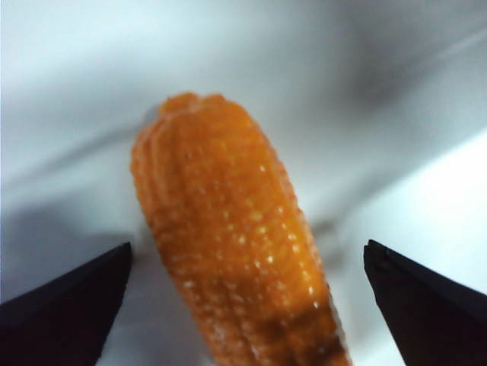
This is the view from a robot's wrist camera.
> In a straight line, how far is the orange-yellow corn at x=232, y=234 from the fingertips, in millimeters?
31
